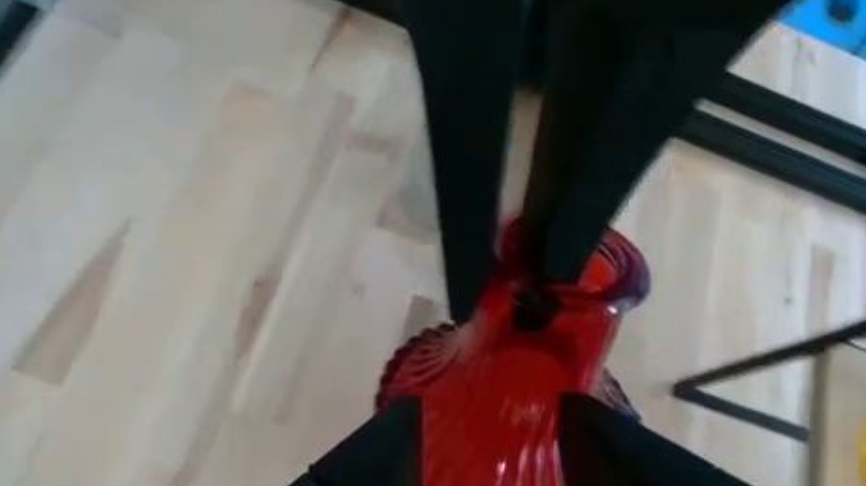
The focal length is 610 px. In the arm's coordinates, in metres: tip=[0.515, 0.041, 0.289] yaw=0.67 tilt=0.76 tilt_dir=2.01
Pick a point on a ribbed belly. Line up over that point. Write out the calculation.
Ribbed belly: at (488, 443)
Where the gripper would land: (504, 416)
Error right in the picture ≈ -0.002 m
Error up in the picture ≈ -0.005 m
Picture right, in the arm's axes = (cos(yaw), sin(yaw)) = (cos(0.67), sin(0.67)) = (0.784, 0.621)
Picture up, in the arm's axes = (-sin(yaw), cos(yaw)) = (-0.621, 0.784)
Move = error right × picture right + error up × picture up = -0.002 × (0.784, 0.621) + (-0.005) × (-0.621, 0.784) = (0.002, -0.005) m
Goal = tip + move = (0.515, 0.041) + (0.002, -0.005) = (0.517, 0.036) m
Distance to move = √(0.002² + (-0.005)²) = 0.005 m
Lined up before the move (within 0.02 m)? 0.005 < 0.02, so yes
